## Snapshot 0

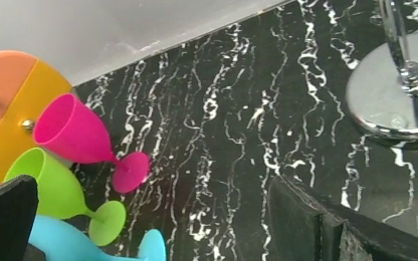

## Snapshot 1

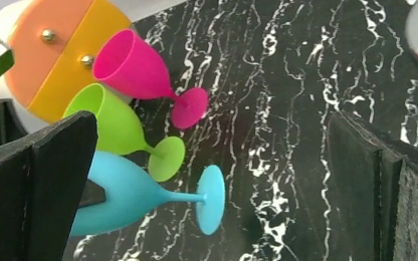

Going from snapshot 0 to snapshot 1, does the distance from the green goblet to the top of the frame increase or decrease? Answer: decrease
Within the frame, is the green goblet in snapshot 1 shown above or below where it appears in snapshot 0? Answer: above
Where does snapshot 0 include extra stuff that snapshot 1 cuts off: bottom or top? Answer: top
